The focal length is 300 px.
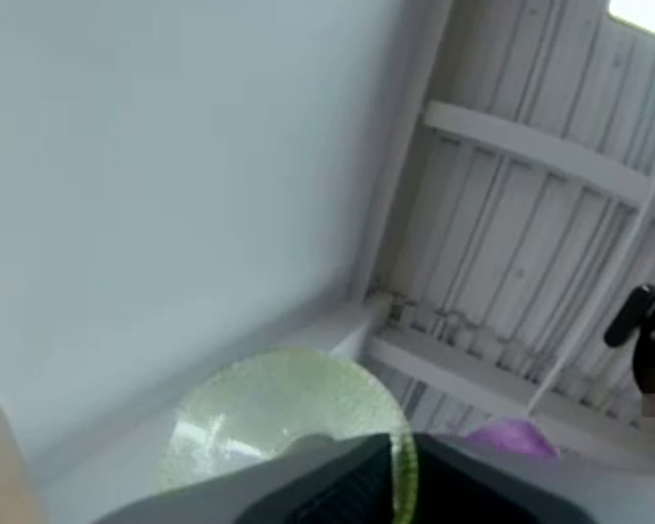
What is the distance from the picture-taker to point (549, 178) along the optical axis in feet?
4.595

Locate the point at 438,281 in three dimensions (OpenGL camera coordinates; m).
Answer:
(0.745, -0.128, -1.911)

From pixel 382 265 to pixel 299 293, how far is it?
0.706 metres

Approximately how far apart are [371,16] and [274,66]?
539 millimetres

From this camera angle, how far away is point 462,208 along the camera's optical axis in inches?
68.02

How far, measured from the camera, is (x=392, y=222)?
5.778 feet

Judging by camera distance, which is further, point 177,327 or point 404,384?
point 404,384

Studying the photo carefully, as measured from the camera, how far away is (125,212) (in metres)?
0.684

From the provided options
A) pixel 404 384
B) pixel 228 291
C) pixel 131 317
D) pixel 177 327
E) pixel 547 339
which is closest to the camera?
pixel 131 317

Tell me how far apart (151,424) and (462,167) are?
198.0cm

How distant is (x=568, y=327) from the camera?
1466 millimetres

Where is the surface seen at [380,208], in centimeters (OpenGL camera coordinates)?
(29.5, 30.6, -165.5)

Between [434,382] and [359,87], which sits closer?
[359,87]

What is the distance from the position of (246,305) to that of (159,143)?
0.672m

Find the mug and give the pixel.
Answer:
[268, 412]

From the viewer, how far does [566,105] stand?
125.5 centimetres

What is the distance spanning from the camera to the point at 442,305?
1929 millimetres

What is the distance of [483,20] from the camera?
1391 mm
